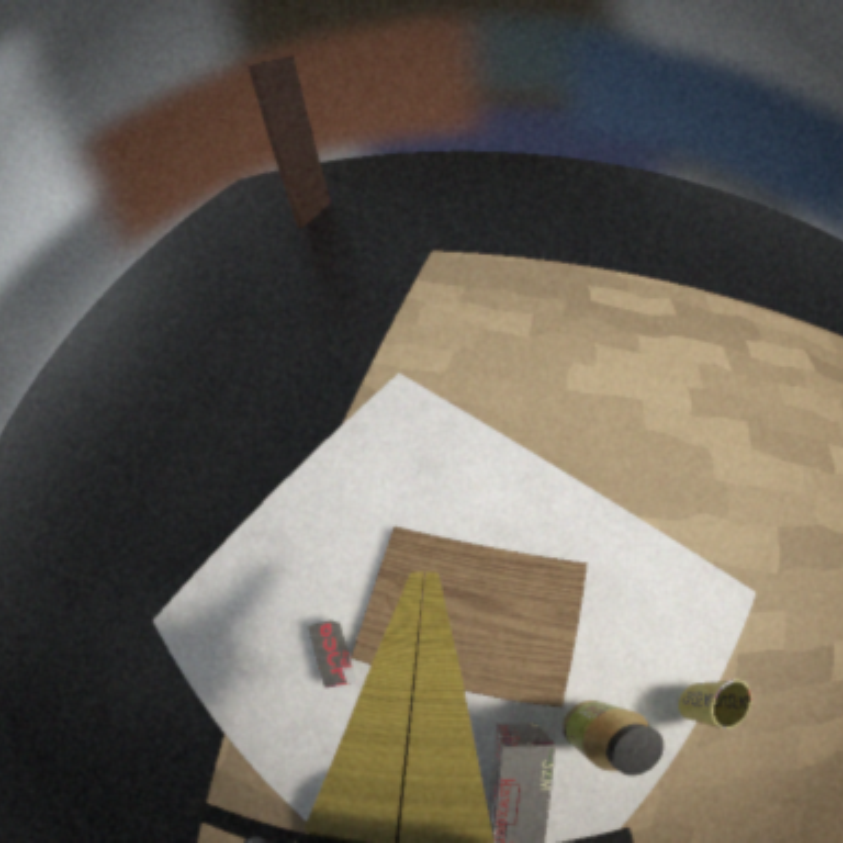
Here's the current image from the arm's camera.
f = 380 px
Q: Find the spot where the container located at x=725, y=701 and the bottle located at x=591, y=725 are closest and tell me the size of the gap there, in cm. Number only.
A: 5.6
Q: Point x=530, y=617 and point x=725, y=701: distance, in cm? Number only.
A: 18.7
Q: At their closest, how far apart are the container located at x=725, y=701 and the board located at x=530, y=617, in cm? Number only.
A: 10.4
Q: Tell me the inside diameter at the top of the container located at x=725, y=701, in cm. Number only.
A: 3.5
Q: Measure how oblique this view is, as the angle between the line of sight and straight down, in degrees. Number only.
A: 36
